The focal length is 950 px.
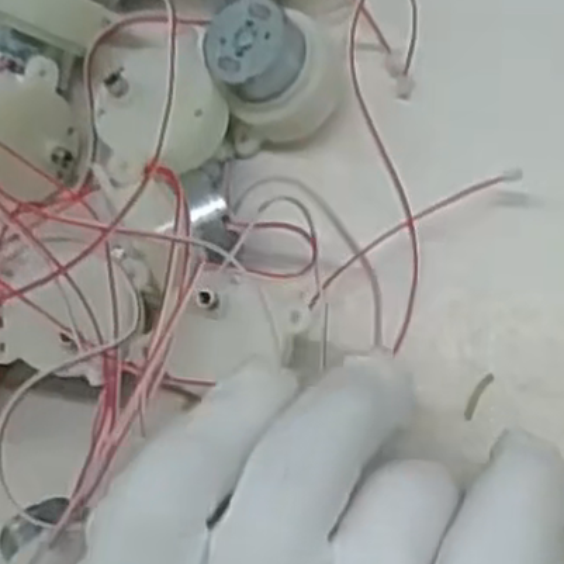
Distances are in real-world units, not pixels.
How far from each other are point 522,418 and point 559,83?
94mm

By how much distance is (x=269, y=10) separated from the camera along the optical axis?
258mm

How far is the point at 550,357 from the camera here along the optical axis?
248mm

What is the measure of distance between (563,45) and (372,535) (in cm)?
15.4

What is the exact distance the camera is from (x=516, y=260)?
257 mm

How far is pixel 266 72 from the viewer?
0.844 feet

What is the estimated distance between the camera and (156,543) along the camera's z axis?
182 mm

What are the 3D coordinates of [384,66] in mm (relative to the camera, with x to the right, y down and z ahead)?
(29, -59, 277)

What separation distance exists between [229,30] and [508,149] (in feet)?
0.259

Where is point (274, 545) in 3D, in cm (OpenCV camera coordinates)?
(-0.2, 5.1, 18.3)

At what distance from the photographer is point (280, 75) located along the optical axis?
0.259 metres

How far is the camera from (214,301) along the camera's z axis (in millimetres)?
241

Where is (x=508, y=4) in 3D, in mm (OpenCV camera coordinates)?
(63, -76, 272)

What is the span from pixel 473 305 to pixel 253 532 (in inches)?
3.98

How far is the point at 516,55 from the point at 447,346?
0.084 metres

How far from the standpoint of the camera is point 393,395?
0.706ft

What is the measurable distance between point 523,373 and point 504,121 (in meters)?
0.071

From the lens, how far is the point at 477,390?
0.819ft
